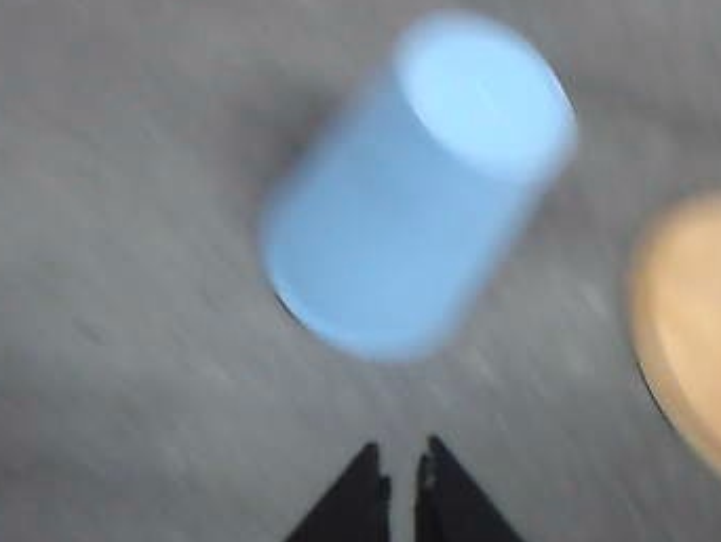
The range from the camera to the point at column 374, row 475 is 12 centimetres.
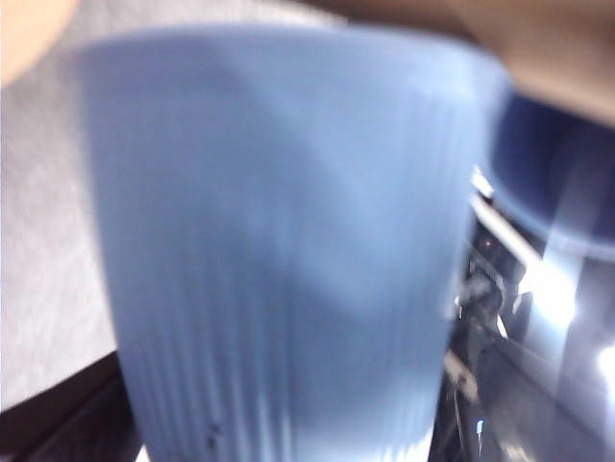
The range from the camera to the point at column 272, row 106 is 7 centimetres.
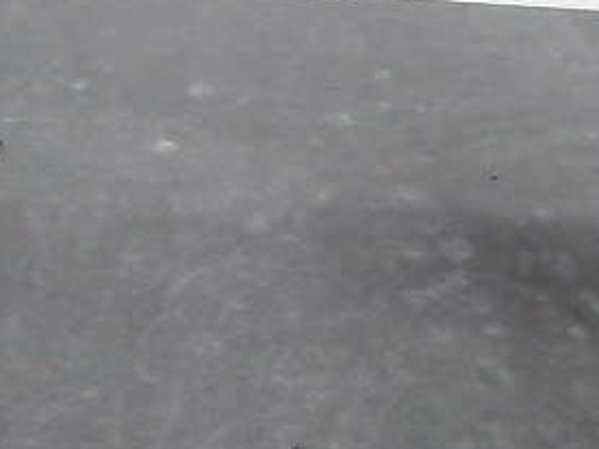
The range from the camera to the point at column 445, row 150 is 51 centimetres.
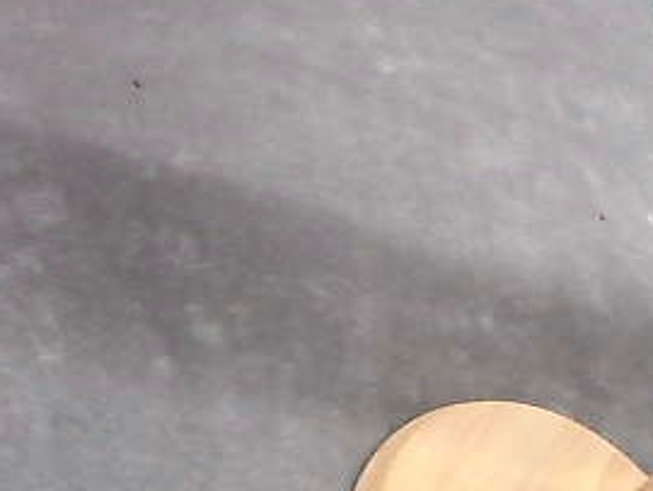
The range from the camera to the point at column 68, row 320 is 36 centimetres.
